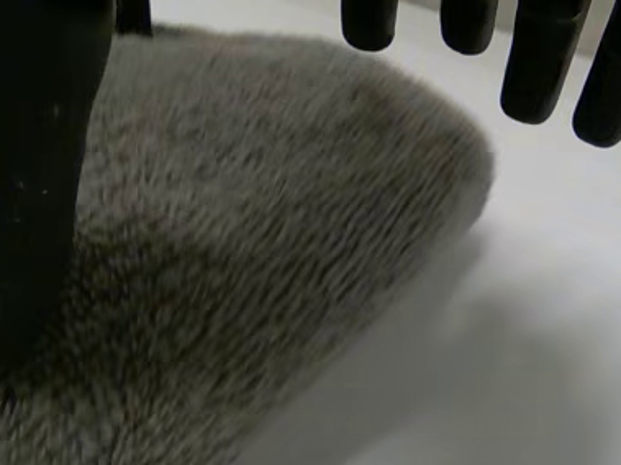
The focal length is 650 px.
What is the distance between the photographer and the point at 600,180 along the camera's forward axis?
1.181 ft

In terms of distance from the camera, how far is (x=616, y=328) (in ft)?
0.782

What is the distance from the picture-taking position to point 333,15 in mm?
653

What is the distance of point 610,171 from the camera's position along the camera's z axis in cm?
37.7

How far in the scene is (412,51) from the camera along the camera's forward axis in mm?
568

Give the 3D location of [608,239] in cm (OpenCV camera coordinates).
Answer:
(14.1, 0.3, 29.9)

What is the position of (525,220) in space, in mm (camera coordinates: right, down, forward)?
(104, -6, 309)

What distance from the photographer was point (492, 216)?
30.8 cm

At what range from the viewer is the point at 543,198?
332 mm

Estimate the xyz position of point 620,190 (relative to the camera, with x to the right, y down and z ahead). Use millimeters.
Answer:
(172, -23, 351)

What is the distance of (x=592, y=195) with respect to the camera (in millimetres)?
343

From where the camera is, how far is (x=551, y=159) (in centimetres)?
38.3
